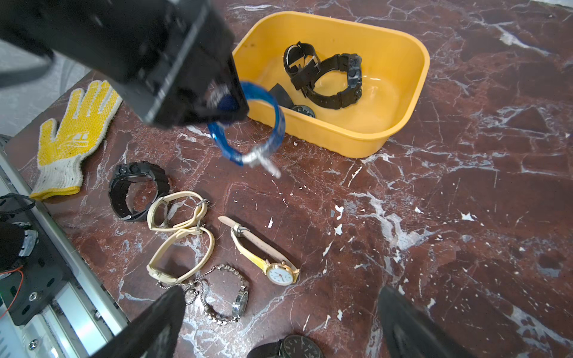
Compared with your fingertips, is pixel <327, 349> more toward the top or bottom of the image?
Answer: bottom
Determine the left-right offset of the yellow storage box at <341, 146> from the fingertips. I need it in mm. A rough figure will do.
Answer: right by 73
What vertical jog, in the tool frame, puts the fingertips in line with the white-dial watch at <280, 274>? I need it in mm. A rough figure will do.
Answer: down by 94
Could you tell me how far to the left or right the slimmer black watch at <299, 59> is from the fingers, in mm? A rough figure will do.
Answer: right by 30
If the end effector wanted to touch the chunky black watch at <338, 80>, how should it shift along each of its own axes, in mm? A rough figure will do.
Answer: right by 90; up by 76; forward by 292
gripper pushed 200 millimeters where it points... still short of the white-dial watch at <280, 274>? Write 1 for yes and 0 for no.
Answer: 0
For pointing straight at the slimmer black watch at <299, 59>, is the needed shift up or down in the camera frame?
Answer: up
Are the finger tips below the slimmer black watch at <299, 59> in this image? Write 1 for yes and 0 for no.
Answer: 1
